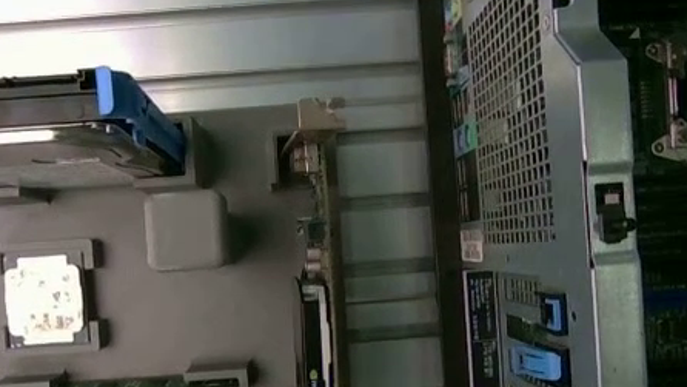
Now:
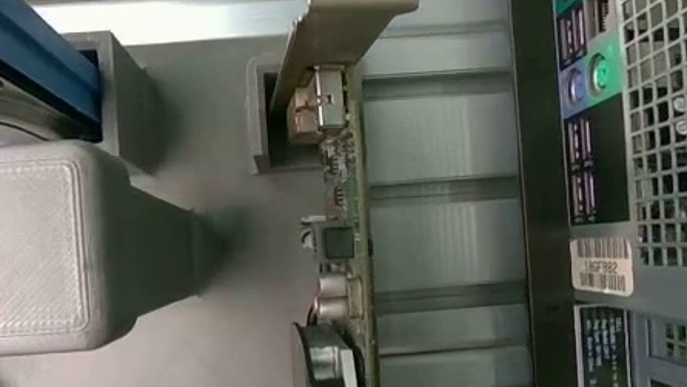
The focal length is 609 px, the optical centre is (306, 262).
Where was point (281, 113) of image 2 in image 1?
[286, 158]
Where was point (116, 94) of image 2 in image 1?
[193, 147]
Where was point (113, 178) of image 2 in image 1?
[223, 202]
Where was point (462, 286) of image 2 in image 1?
[398, 260]
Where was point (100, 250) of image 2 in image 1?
[221, 230]
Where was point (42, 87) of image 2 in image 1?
[164, 151]
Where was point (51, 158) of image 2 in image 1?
[204, 196]
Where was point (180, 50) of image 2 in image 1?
[224, 114]
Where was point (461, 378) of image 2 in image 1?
[397, 317]
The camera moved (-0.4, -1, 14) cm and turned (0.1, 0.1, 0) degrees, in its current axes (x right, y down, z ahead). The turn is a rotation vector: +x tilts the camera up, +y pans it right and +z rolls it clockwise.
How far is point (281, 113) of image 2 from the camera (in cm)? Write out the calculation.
In image 1: (286, 158)
Lens distortion: small
With the camera's turn undone = (286, 158) rotated by (-0.1, -0.1, 0) degrees = (285, 159)
Parallax in y = 159 - 113 = 46 px
Pixels from centre = 159 - 262 = -103 px
Depth = (focal length * move down - pixels from centre * move ahead) / parallax = (609 * (-1) - (-103) * 14) / 46 = (-609 - (-1442)) / 46 = 833 / 46 = 18.1 cm
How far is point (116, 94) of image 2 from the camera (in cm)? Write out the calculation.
In image 1: (193, 147)
Lens distortion: small
With the camera's turn undone = (193, 147) rotated by (-0.1, -0.1, 0) degrees = (192, 148)
Parallax in x = 192 - 116 = 76 px
Pixels from centre = 192 - 306 = -114 px
Depth = (focal length * move right - pixels from centre * move ahead) / parallax = (609 * (-0.4) - (-114) * 14) / 76 = (-243.6 - (-1596)) / 76 = 1352.4 / 76 = 17.8 cm
